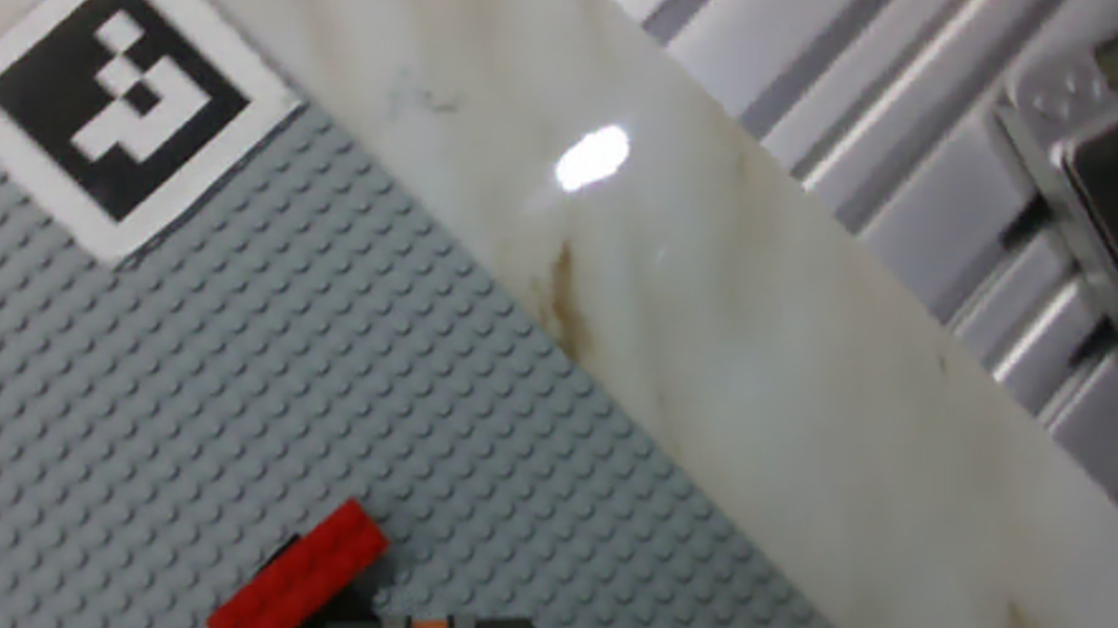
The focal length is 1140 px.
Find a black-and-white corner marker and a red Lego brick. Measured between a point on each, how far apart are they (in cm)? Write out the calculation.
Black-and-white corner marker: at (119, 97), depth ~ 31.0 cm
Red Lego brick: at (344, 546), depth ~ 29.4 cm
Difference across the image ~ 13.4 cm
Depth difference = 31.0 - 29.4 = 1.6 cm
Distance = sqrt(difference across the image**2 + depth difference**2) = sqrt(13.4**2 + 1.6**2) = 13.5 cm
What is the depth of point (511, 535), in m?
0.316
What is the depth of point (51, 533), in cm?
29.8
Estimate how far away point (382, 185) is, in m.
0.318
